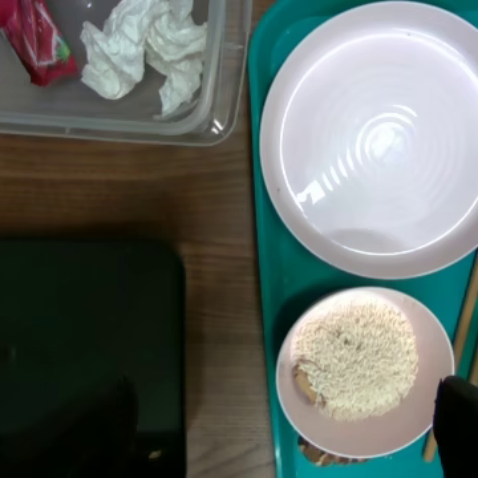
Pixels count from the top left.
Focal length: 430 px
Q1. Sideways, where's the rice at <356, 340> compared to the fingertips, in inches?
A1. right by 2.0

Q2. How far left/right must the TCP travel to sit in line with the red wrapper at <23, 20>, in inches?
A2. left by 6.2

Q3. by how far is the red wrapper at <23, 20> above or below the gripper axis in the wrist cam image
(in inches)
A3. up by 3.1

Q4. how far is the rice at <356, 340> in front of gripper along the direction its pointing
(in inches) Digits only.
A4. 7.0

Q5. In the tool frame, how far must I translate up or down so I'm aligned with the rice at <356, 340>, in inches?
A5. down by 5.1

